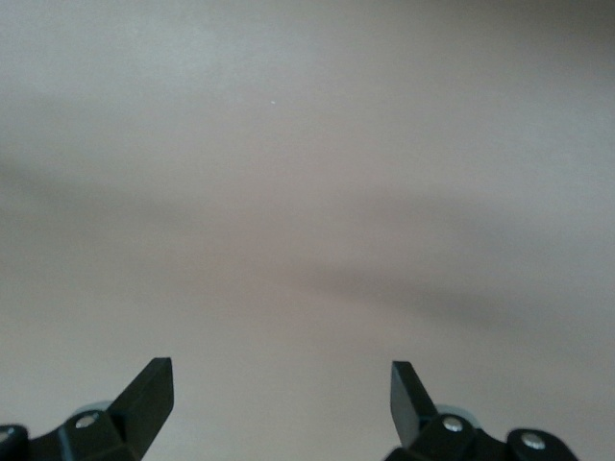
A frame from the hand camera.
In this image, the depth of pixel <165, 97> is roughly 402 millimetres.
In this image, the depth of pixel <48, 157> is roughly 431 millimetres.
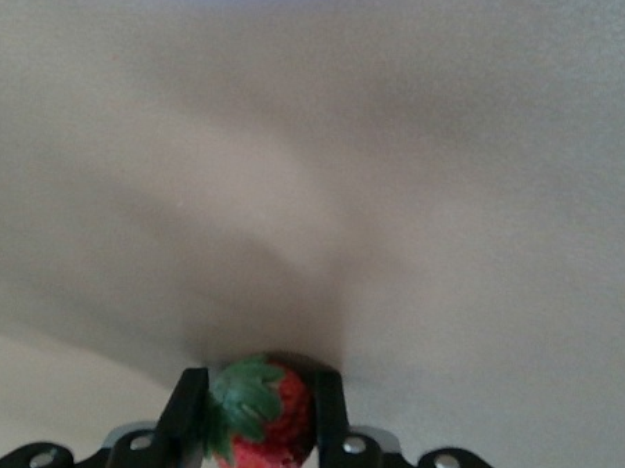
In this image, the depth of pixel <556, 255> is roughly 131 millimetres.
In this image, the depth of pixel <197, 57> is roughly 113 millimetres.
